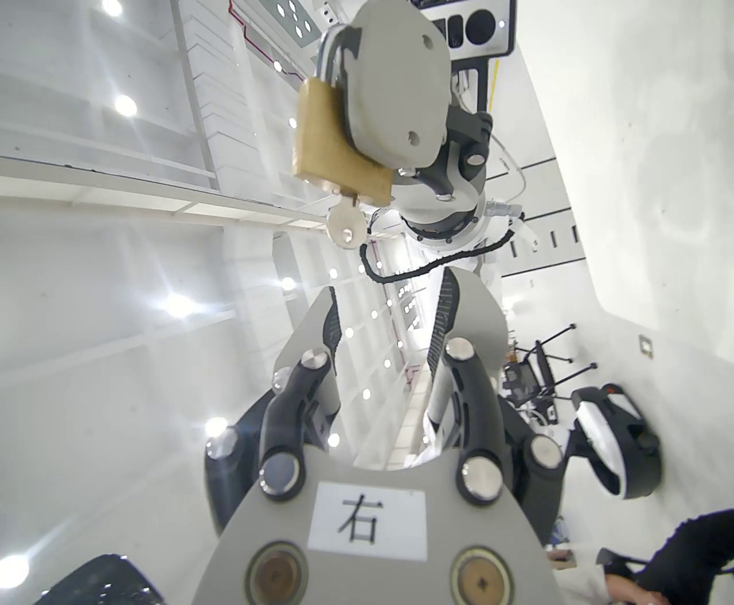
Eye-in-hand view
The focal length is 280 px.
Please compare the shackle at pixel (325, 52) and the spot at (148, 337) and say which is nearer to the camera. the shackle at pixel (325, 52)
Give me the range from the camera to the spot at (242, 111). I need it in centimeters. about 403 centimeters
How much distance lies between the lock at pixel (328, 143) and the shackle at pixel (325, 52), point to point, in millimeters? about 32 millimeters
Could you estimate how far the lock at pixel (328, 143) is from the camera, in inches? about 4 inches
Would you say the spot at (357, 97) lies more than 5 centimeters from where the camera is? yes
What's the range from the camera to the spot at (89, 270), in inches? about 95 inches
